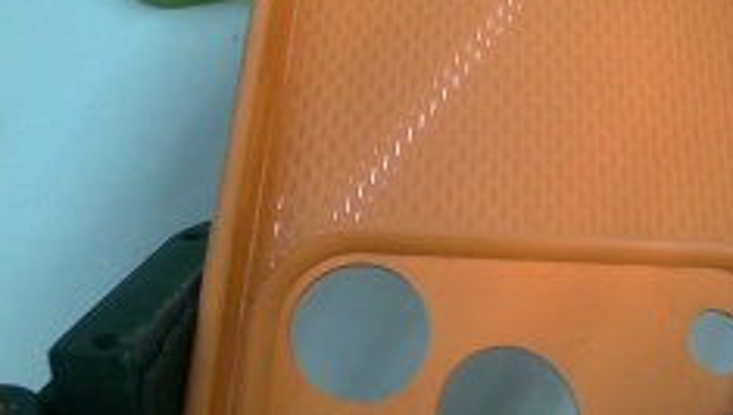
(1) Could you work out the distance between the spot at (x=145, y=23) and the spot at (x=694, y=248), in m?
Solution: 0.169 m
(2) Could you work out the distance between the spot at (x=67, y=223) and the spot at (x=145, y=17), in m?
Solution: 0.061 m
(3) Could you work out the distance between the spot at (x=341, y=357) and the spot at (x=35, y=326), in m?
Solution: 0.074 m
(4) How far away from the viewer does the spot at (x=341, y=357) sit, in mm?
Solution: 168 mm
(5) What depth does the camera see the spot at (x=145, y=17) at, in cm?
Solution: 20.0 cm
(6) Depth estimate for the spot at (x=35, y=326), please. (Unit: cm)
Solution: 17.6 cm
